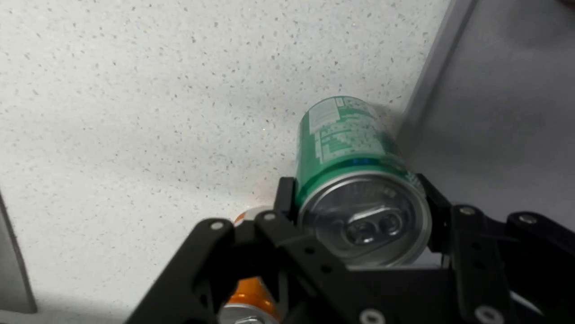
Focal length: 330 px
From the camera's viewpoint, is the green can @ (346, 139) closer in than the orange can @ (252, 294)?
Yes.
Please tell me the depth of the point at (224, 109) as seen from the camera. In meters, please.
Close to 0.259 m.
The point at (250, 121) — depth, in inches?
Its depth is about 10.4 in.
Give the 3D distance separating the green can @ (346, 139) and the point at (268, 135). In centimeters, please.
Roughly 12.5 cm in a straight line.
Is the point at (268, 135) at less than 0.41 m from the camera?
Yes.
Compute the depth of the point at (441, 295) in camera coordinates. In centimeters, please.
Somewhere near 8.4 cm.
